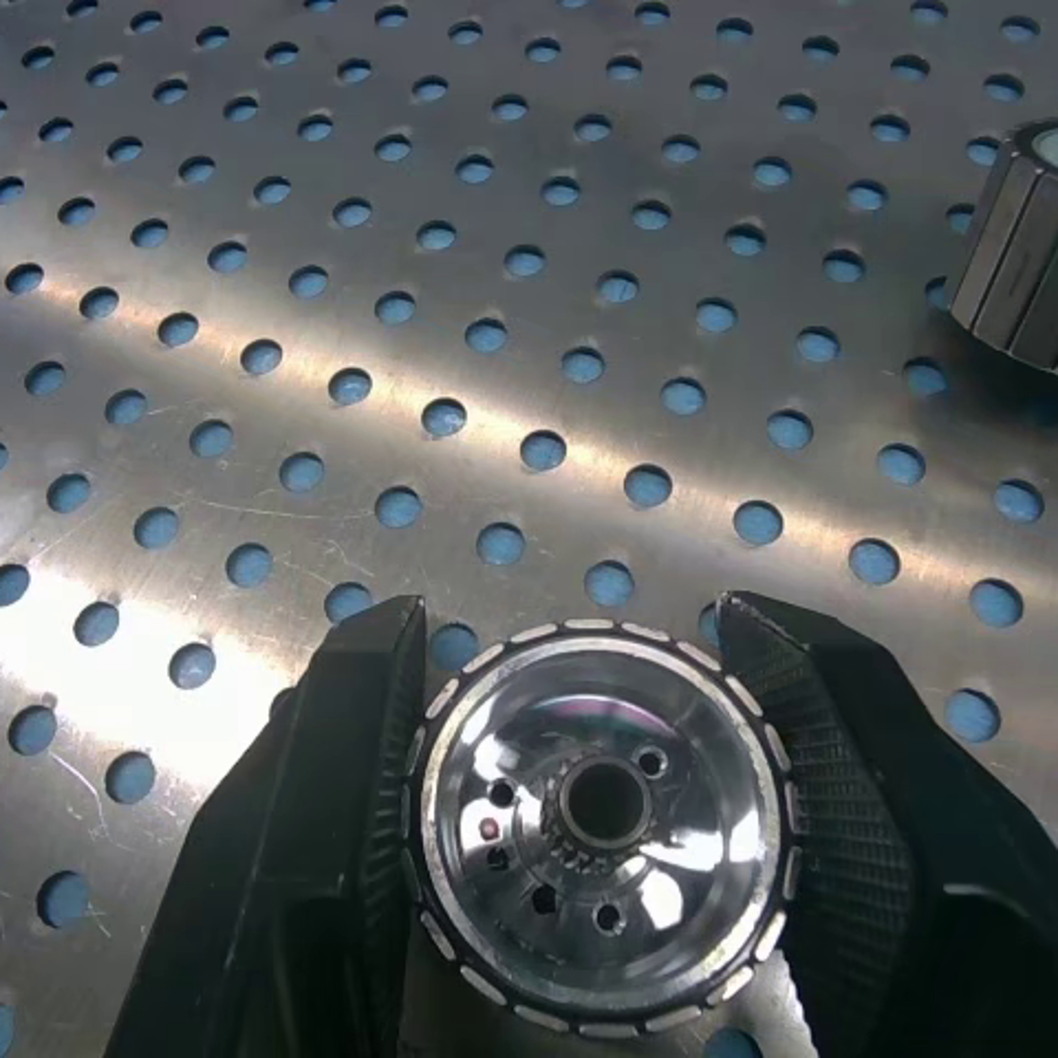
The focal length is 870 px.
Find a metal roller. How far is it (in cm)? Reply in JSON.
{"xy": [600, 827], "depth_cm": 8.1}
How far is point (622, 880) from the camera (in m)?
0.080
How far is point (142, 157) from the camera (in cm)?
16.0
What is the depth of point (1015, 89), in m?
0.160
